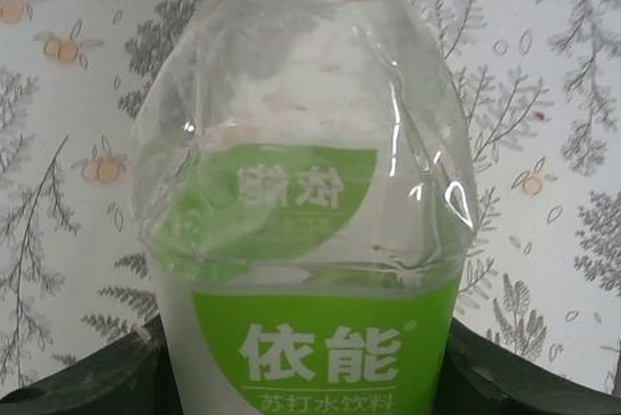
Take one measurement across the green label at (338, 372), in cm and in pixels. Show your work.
Real span ≈ 3.8 cm
Edge pixels: (226, 377), (439, 368)
Span in the image = √((439 − 226)² + (377 − 368)²) = 213 px
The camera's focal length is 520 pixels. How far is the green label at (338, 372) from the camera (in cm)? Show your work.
Distance = focal length × real span / span in the image = 520 × 3.8 / 213 = 9.3 cm
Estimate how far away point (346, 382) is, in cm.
8.7
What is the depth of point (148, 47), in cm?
23.1
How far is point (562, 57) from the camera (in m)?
0.220
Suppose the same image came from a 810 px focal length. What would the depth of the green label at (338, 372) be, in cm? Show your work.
Distance = focal length × real span / span in the image = 810 × 3.8 / 213 = 14.5 cm
